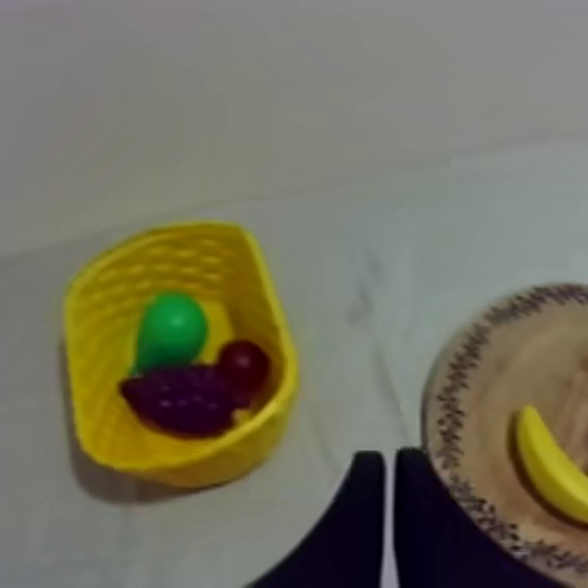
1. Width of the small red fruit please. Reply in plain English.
Just about 54 mm.
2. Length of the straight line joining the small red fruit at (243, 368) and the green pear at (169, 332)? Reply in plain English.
They're about 87 mm apart.
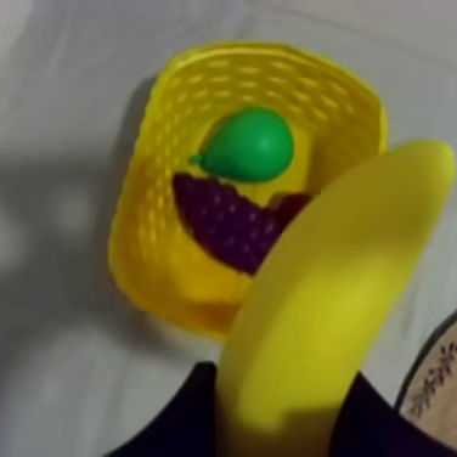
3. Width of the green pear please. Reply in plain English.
Just about 72 mm.
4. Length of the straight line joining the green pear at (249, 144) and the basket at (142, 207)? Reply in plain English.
They're about 112 mm apart.
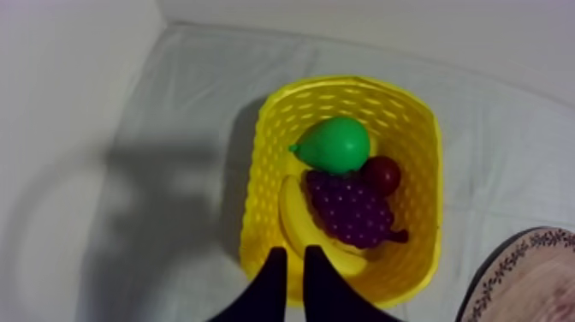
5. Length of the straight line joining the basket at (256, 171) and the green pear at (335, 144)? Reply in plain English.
They're about 104 mm apart.
